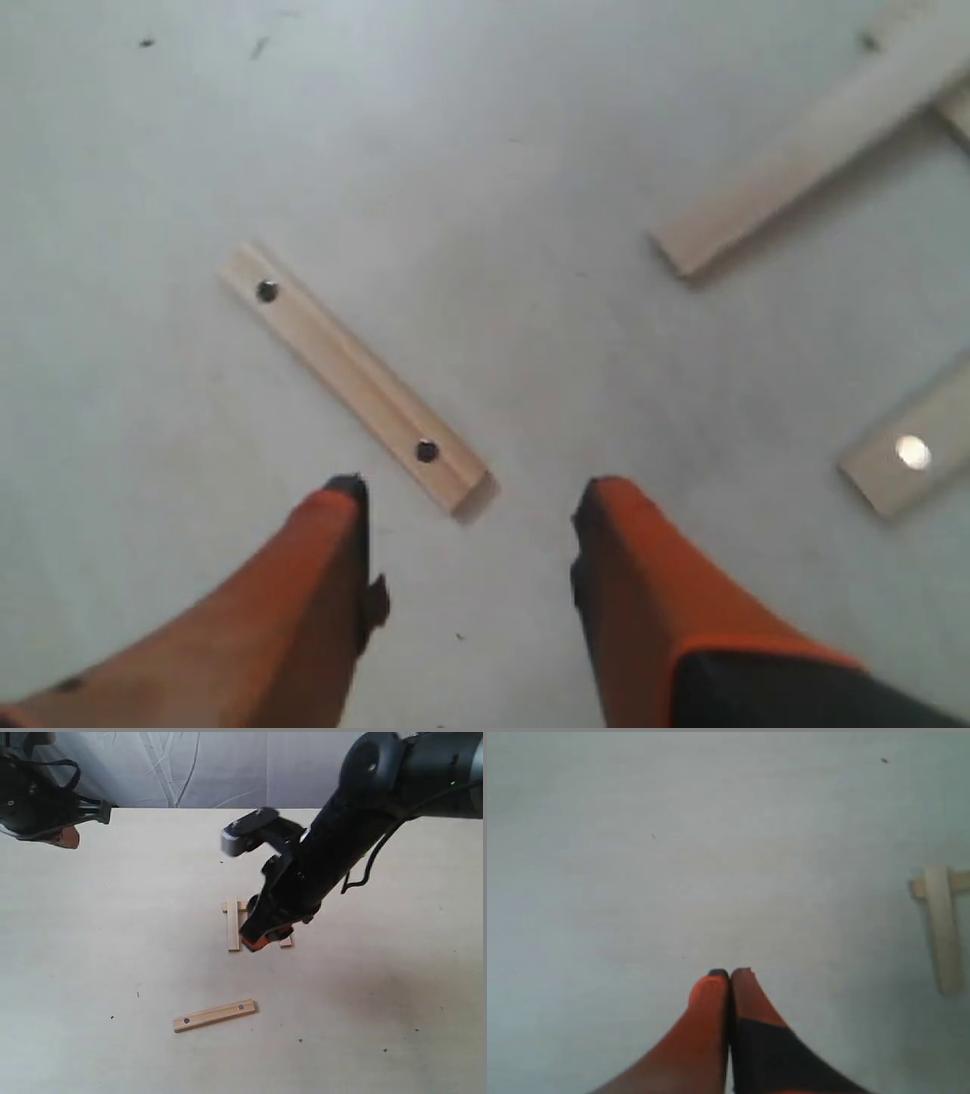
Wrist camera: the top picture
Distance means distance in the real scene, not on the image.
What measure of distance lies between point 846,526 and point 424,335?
0.138 m

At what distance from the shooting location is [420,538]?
0.241m

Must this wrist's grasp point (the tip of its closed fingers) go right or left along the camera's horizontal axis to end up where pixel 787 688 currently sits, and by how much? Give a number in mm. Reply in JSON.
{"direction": "right", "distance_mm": 27}

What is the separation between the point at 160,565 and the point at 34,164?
15.2 centimetres

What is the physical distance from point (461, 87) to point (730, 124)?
0.086 m

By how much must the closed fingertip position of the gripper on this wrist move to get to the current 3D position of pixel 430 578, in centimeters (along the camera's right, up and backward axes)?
(-1.7, -4.7, -12.0)

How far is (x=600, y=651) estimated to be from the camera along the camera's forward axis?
10.6 cm

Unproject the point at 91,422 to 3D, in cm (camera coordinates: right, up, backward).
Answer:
(-13.8, -3.2, -26.6)

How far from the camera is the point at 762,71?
0.743 feet

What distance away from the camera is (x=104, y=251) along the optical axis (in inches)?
10.54

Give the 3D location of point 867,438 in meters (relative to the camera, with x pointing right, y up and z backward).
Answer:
(0.111, -0.031, -0.217)

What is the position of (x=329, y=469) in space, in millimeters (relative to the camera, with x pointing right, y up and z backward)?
(-51, -46, -248)

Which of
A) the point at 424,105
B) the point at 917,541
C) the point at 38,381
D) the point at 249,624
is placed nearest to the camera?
the point at 249,624

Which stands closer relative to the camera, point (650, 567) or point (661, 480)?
point (650, 567)

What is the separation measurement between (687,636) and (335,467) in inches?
7.33

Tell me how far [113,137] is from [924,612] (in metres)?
0.302

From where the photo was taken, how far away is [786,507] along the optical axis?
0.221 meters

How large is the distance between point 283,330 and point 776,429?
6.25 inches

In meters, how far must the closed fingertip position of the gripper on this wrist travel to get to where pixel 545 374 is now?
0.119

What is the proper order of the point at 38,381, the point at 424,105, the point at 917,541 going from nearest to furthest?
the point at 917,541
the point at 424,105
the point at 38,381

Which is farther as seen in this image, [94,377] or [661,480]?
[94,377]

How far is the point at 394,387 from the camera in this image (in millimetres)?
242

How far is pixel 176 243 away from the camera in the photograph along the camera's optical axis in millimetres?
263

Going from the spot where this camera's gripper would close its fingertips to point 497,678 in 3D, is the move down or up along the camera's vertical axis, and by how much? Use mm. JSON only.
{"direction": "down", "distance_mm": 76}

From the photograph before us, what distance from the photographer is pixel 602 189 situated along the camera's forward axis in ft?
0.769

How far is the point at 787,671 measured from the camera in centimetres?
6.9
